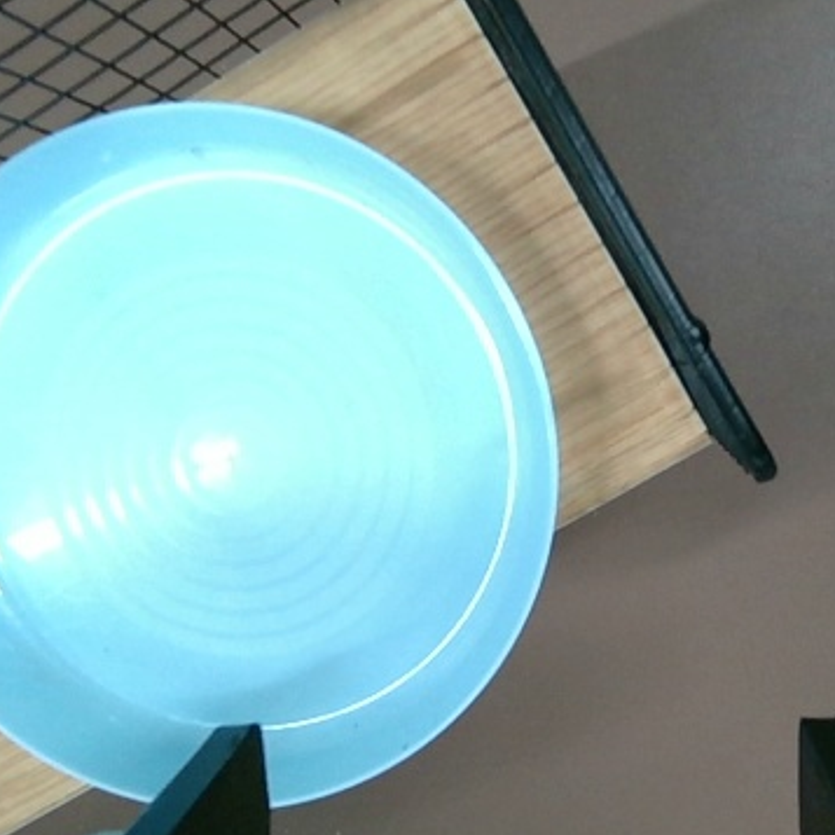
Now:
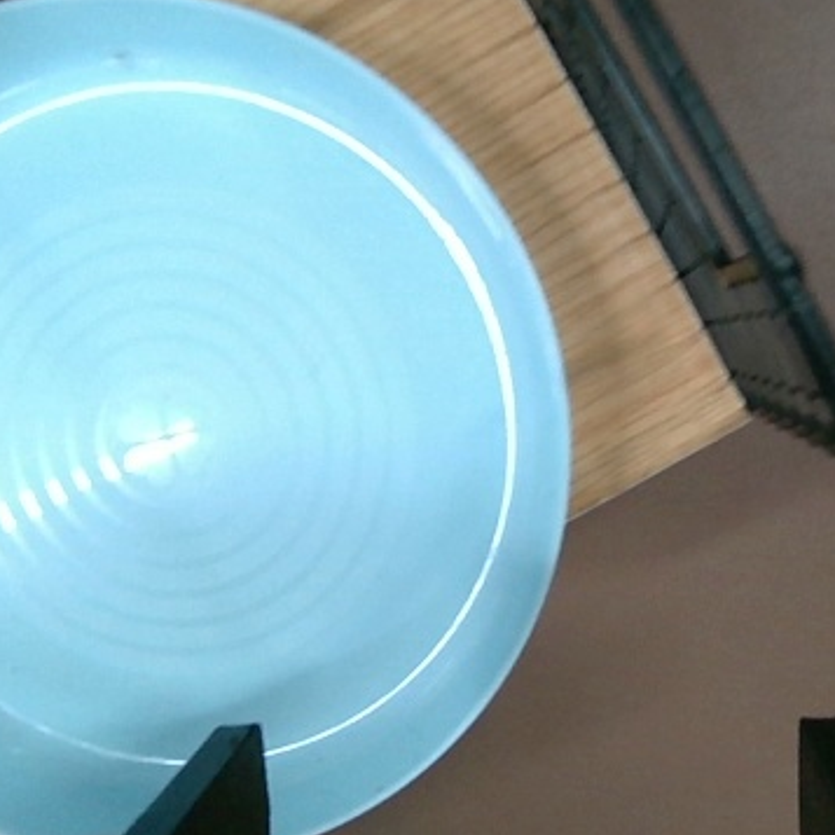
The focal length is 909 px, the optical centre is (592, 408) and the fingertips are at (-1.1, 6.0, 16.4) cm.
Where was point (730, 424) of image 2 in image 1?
[694, 445]
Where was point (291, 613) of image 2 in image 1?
[331, 604]
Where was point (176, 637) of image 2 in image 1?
[238, 624]
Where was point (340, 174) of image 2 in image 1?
[370, 242]
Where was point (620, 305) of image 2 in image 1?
[602, 347]
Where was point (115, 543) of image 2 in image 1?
[189, 546]
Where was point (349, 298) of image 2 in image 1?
[378, 343]
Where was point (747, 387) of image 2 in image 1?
[708, 414]
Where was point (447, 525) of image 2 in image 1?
[459, 530]
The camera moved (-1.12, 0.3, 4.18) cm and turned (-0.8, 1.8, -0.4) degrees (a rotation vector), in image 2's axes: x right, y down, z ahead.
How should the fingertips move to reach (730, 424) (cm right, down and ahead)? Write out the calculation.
Same point in image 1: (694, 445)
Lens distortion: small
Corrected for the turn = (694, 445) rotated by (0.8, -1.8, 0.4) degrees = (665, 433)
Disparity in x = 665 - 730 = -65 px
Pixels from centre = 665 - 592 = 73 px
Depth = (focal length * move right - pixels from centre * move ahead) / disparity = (909 * (-1.12) - 73 * 4.18) / (-65) = (-1018.08 - 305.14) / (-65) = -1323.22 / (-65) = 20.4 cm
Right of the camera = (x - centre x) * depth / focal length = (730 - 592) * 20.4 / 909 = 3.1 cm
Down from the camera = (y - centre y) * depth / focal length = (424 - 408) * 20.4 / 909 = 0.4 cm
Offset = (right, down, depth) - fingertips = (3.1, 0.4, 20.4) - (-1.1, 6.0, 16.4) = (4.2, -5.6, 4.0) cm
Between the fingers? no
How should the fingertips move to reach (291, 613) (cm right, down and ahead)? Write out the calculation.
Same point in image 1: (331, 604)
Lens distortion: small, but there's too little parallax to triangulate reliably
Depth by eye: about 20.7 cm
Right of the camera = (x - centre x) * depth / focal length = (291 - 592) * 20.7 / 909 = -6.9 cm
Down from the camera = (y - centre y) * depth / focal length = (613 - 408) * 20.7 / 909 = 4.7 cm
Offset = (right, down, depth) - fingertips = (-6.9, 4.7, 20.7) - (-1.1, 6.0, 16.4) = (-5.8, -1.3, 4.3) cm
Between the fingers? no
